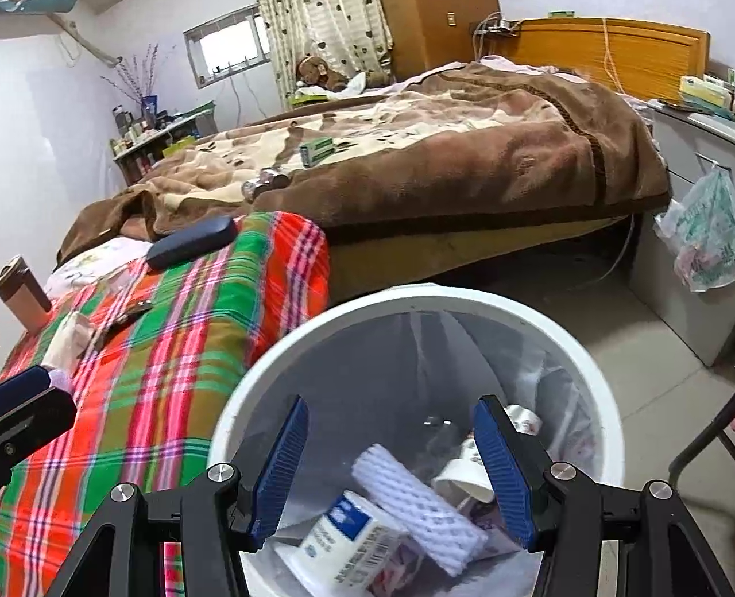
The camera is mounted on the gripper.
Query: is the surface at x=417, y=457 behind the surface at x=278, y=596 depth-wise
Result: Yes.
Query: Work out how far the surface at x=289, y=351 is from the camera's viewpoint. Roughly is fine.
Result: 10 inches from the camera.
Query: From the camera's point of view, is the surface at x=435, y=212 more than 30 inches away?
Result: No.
Query: Camera-to-surface at x=627, y=353 range? Roughly is fine.
Result: It's about 27 inches away.
